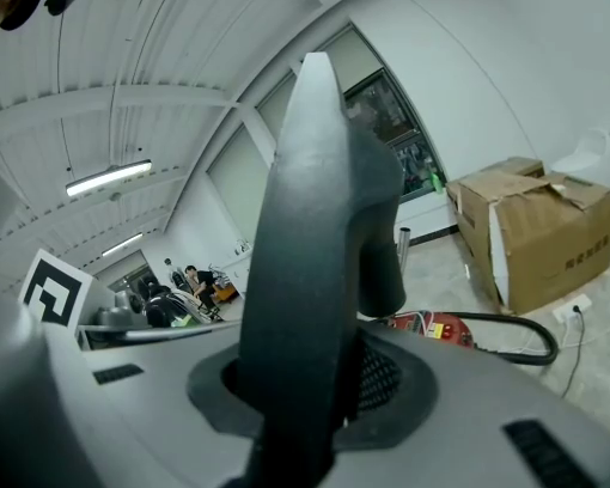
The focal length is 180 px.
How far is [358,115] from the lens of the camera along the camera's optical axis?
5.663 feet

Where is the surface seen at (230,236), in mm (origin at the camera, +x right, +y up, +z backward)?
(-1477, 138, -3446)

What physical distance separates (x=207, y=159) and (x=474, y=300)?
13.053 feet

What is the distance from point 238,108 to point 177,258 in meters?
4.898

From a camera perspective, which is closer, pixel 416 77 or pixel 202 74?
pixel 416 77

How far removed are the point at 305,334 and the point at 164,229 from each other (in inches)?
259.96

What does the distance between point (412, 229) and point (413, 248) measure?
0.216 m

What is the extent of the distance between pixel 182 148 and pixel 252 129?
58.10 inches

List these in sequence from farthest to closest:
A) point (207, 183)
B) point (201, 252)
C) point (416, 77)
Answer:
point (201, 252), point (207, 183), point (416, 77)

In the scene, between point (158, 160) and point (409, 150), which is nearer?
point (409, 150)

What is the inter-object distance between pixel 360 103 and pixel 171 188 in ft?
13.891

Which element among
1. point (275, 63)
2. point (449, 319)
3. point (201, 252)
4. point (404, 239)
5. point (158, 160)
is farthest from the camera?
point (201, 252)

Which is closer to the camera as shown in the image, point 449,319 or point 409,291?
point 449,319

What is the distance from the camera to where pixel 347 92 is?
1.591 m

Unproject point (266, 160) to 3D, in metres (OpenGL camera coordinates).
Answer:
(-0.551, 1.141, -2.317)

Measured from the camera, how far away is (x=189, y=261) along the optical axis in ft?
16.673

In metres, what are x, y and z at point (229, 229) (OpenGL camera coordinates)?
(-1.472, 0.273, -3.365)

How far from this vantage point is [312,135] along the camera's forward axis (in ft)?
0.219

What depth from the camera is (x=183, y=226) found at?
14.489 ft

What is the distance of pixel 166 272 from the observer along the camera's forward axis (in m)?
4.864

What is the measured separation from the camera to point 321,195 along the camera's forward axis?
0.196ft

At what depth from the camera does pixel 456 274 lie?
1114mm

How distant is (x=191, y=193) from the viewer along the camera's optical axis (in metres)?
3.569
